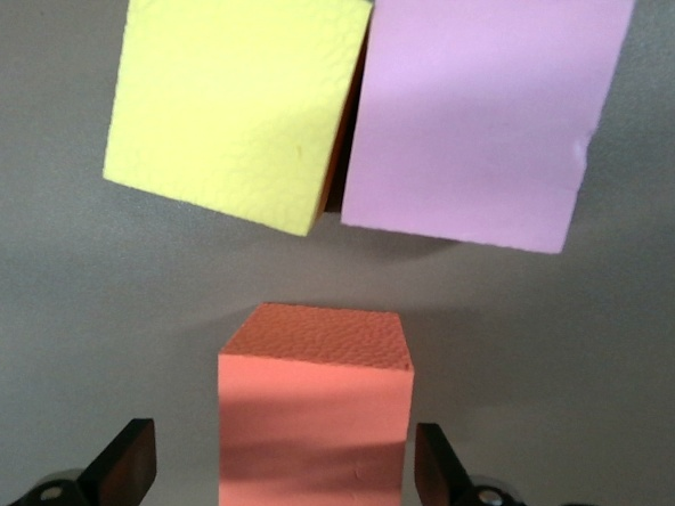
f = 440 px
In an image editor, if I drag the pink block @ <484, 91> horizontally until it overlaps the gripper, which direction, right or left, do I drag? left
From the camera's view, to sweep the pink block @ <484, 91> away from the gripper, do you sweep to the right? yes
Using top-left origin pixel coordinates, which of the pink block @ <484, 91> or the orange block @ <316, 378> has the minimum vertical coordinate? the pink block
